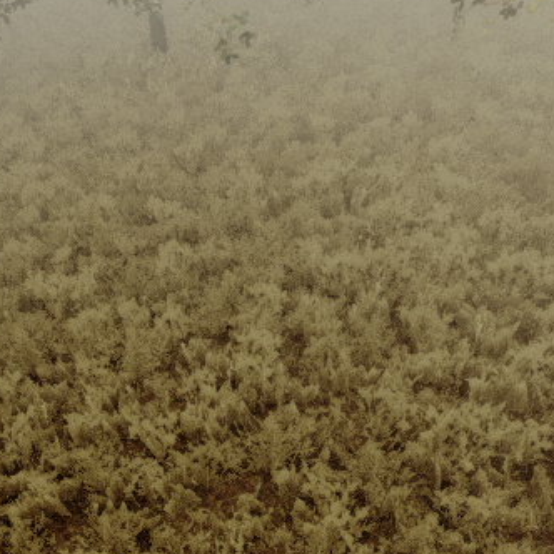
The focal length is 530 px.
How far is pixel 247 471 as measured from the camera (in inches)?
190

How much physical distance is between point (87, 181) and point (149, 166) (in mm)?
1290

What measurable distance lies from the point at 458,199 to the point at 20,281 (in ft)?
19.6

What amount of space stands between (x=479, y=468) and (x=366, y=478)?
3.11ft

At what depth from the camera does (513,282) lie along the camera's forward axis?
7.23 meters

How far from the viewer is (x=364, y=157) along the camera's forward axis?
9.81 meters

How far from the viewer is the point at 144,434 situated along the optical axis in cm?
466

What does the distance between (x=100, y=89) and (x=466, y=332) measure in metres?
11.2

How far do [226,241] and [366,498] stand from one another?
4462 millimetres

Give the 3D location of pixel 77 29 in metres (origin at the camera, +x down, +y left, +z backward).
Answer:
(-8.26, 6.86, -18.71)

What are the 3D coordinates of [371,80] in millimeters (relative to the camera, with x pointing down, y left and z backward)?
(-4020, -1847, -12594)

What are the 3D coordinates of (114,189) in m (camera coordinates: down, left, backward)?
(-1.48, 2.84, -9.21)

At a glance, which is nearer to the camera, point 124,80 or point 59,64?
point 124,80

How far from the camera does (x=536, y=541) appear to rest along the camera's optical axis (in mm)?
4365

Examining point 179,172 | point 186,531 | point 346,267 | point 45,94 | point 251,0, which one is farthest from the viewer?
point 251,0

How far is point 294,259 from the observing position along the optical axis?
723 cm

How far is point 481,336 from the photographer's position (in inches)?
230

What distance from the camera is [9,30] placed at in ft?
62.2

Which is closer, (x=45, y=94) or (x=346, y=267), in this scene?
(x=346, y=267)

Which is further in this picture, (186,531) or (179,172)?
(179,172)

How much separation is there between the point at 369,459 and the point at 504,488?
3.94 feet

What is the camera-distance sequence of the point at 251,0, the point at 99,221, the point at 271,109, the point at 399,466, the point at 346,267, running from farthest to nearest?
the point at 251,0, the point at 271,109, the point at 99,221, the point at 346,267, the point at 399,466

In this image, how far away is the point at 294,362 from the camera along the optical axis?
5961 mm
